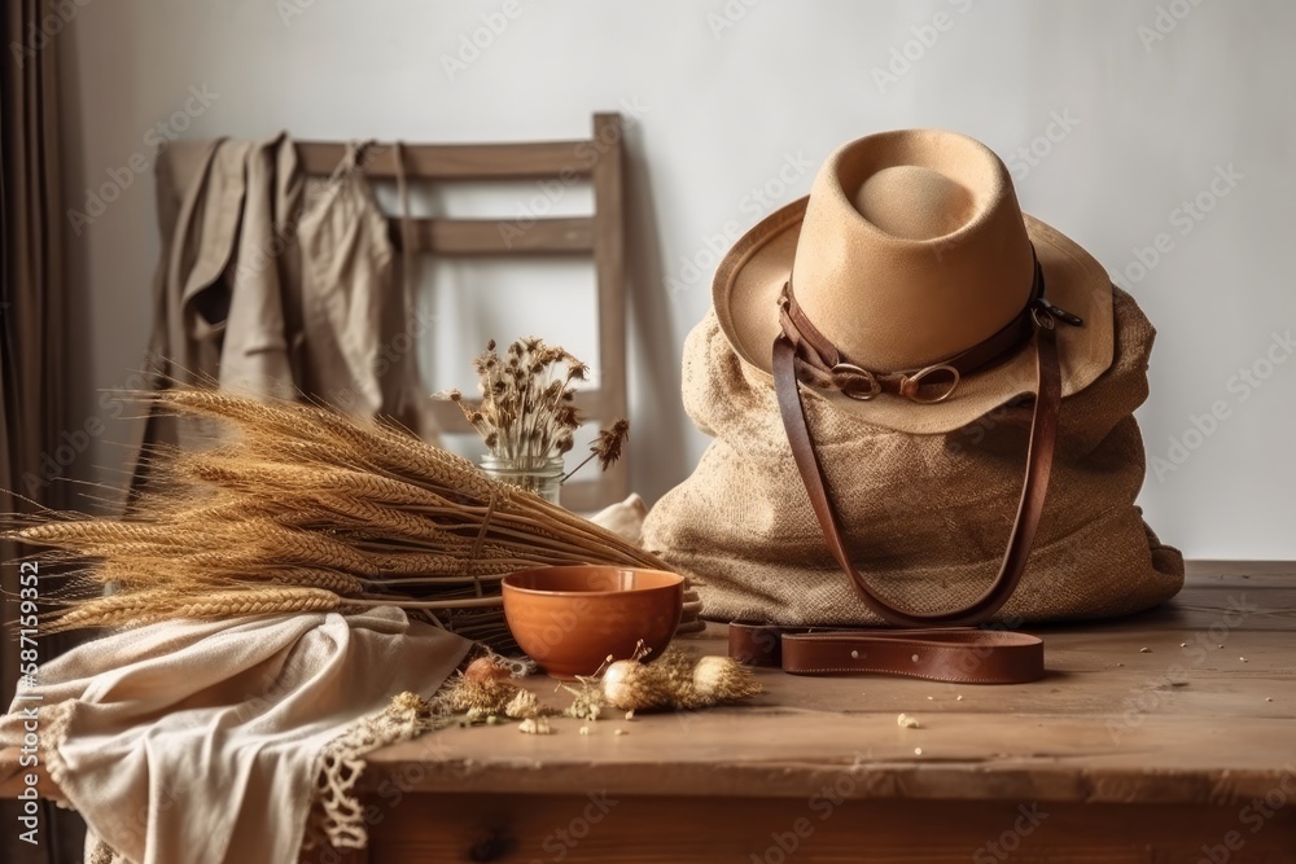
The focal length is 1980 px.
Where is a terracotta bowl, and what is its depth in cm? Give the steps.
Location: (591, 614)
Endpoints: (506, 619), (683, 606)
Size in pixels = √((683 − 506)² + (619 − 606)²) = 177 px
Physical size ≈ 13.5 cm
Distance = focal length × physical size ÷ size in pixels = 1980 × 13.5 ÷ 177 = 151.0 cm
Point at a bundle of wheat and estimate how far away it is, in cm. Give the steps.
Location: (316, 529)
Endpoints: (11, 534), (659, 560)
Size in pixels = √((659 − 11)² + (560 − 534)²) = 649 px
Physical size ≈ 49.2 cm
Distance = focal length × physical size ÷ size in pixels = 1980 × 49.2 ÷ 649 = 150.1 cm
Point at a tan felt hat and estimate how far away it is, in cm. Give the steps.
Location: (915, 277)
Endpoints: (732, 250), (1110, 308)
Size in pixels = √((1110 − 732)² + (308 − 250)²) = 382 px
Physical size ≈ 32.4 cm
Distance = focal length × physical size ÷ size in pixels = 1980 × 32.4 ÷ 382 = 167.9 cm
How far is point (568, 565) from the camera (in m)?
1.591
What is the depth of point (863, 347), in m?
1.680
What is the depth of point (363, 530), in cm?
154.5
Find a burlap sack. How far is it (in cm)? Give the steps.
Location: (913, 500)
Endpoints: (660, 504), (1138, 508)
Size in pixels = √((1138 − 660)² + (508 − 504)²) = 478 px
Physical size ≈ 41.3 cm
Distance = focal length × physical size ÷ size in pixels = 1980 × 41.3 ÷ 478 = 171.1 cm
